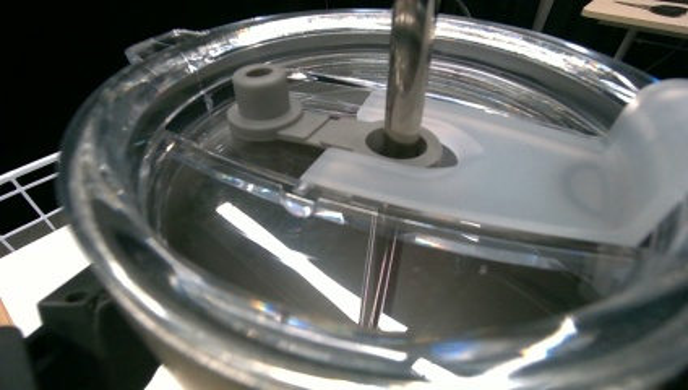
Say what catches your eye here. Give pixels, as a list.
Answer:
- metal straw (411, 65)

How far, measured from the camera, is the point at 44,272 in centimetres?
22.5

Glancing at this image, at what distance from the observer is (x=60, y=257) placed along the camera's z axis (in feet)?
0.770

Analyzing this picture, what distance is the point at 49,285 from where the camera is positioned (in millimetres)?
219
